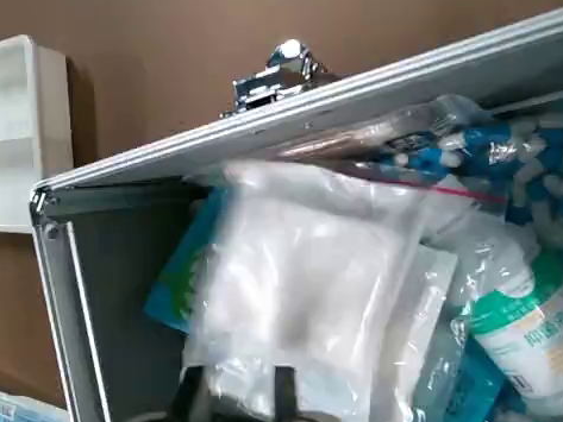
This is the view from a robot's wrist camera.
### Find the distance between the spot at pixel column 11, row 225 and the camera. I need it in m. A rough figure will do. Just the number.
0.38

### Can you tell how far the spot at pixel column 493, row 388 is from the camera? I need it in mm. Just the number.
196

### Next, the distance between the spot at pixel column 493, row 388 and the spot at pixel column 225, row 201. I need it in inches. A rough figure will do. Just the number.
6

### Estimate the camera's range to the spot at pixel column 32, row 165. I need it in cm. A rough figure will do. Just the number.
38

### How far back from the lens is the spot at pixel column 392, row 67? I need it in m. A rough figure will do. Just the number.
0.12

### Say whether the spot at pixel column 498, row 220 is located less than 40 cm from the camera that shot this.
yes

